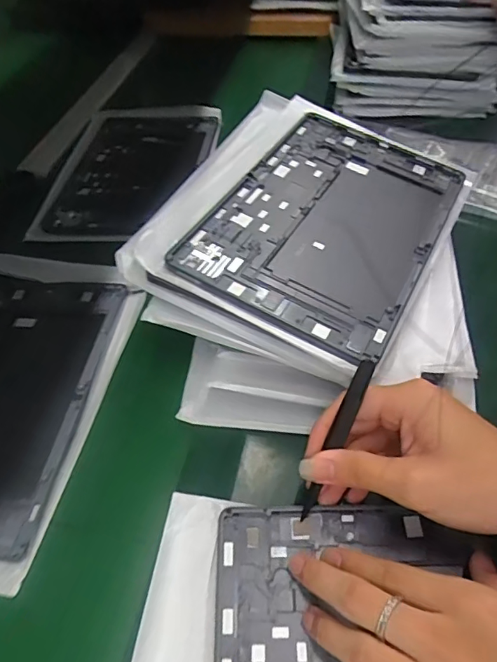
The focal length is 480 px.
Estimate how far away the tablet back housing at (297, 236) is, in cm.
40.2
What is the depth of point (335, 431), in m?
0.30
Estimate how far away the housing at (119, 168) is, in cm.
59.0
